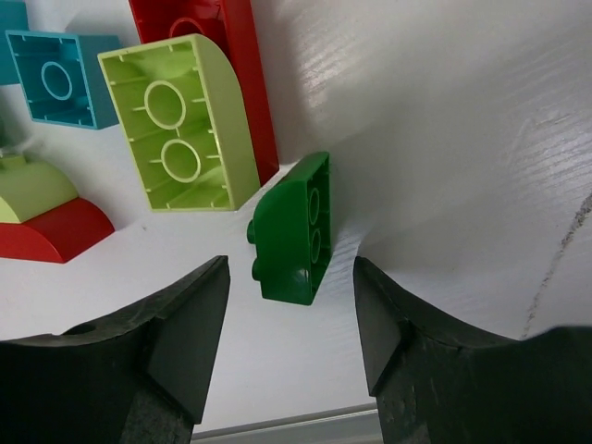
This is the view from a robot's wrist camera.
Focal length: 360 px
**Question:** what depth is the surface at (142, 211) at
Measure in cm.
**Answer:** Approximately 17.3 cm.

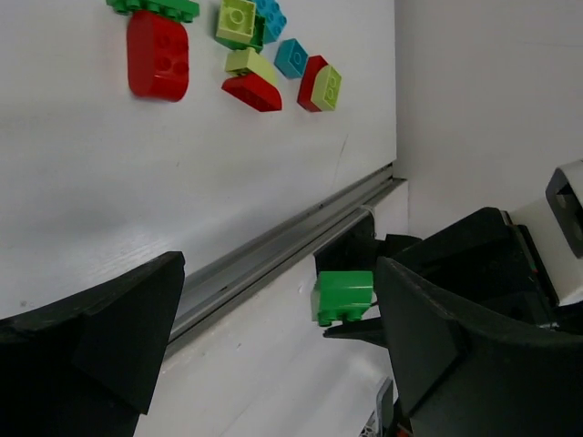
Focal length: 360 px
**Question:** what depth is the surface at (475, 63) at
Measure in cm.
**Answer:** Approximately 66.4 cm.

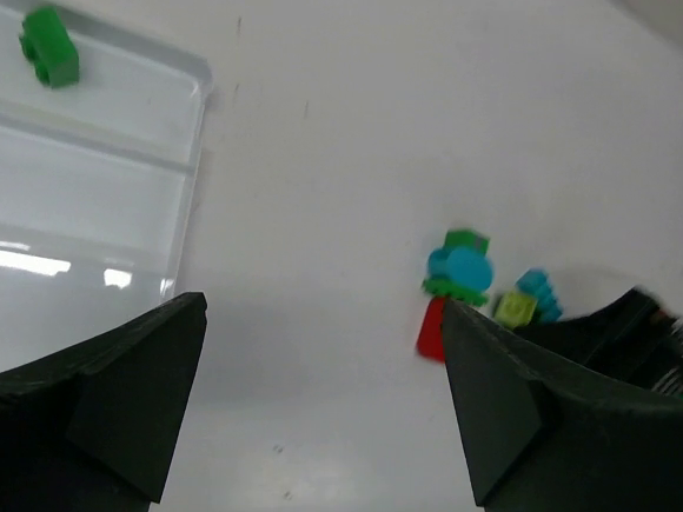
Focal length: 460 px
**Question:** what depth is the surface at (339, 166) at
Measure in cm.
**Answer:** Approximately 42.6 cm.

